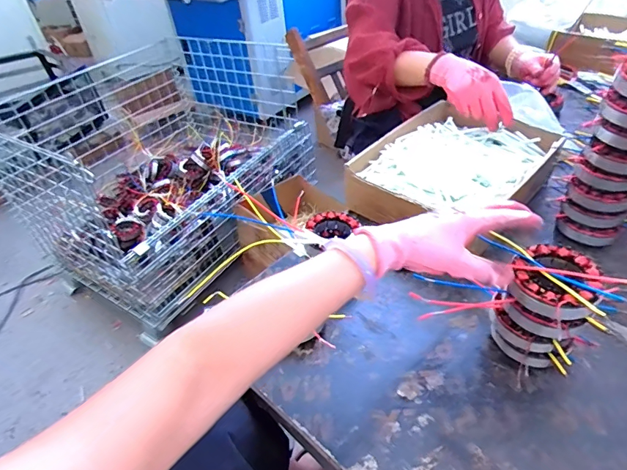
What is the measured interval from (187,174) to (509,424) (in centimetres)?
123.5

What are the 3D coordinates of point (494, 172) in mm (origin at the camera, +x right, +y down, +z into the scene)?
(287, -99, 654)

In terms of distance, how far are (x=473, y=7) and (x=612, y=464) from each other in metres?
0.96

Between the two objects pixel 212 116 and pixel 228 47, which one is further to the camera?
pixel 212 116

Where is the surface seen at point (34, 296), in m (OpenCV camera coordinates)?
(-0.999, 0.221, 1.480)

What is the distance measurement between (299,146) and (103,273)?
0.75m

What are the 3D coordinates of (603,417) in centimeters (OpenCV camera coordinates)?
(30.9, 19.5, 44.0)

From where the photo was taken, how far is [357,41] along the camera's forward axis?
2.854ft

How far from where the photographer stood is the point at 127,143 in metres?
1.69

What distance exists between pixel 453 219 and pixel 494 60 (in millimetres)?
894

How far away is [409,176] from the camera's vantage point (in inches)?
25.69

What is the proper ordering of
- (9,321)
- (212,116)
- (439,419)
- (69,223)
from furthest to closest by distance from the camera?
(212,116) > (9,321) > (69,223) > (439,419)

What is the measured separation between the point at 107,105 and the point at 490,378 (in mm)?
1701

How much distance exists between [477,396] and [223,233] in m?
0.92

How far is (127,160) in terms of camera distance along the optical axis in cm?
159.5

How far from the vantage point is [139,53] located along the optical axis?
5.128ft

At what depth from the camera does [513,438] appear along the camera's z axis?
0.43 meters

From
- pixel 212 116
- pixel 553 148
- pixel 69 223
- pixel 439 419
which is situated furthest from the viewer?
pixel 212 116

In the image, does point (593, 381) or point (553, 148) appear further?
point (553, 148)

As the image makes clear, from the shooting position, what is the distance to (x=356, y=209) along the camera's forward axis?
2.312 feet

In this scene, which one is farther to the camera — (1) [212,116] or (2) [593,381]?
(1) [212,116]

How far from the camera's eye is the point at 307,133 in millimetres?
1449

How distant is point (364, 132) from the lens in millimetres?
1160
